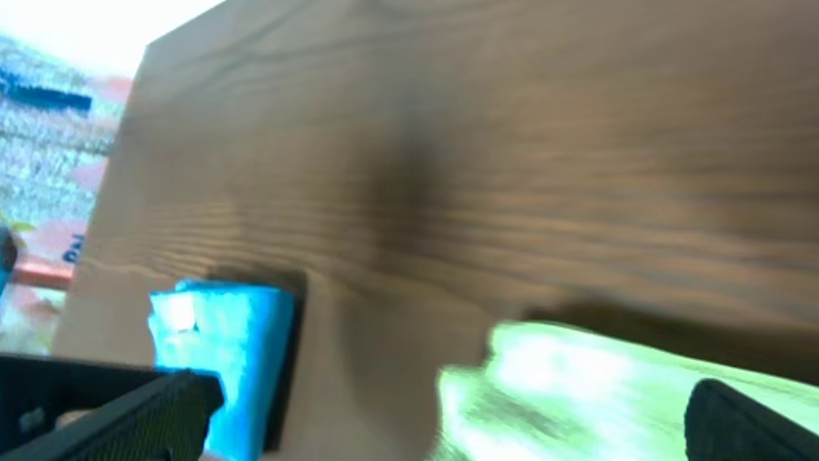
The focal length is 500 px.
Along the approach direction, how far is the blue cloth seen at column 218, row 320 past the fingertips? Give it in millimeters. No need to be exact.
230
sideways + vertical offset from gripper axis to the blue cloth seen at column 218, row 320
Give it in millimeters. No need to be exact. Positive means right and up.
-164, -138
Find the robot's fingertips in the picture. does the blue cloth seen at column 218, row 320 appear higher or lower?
higher
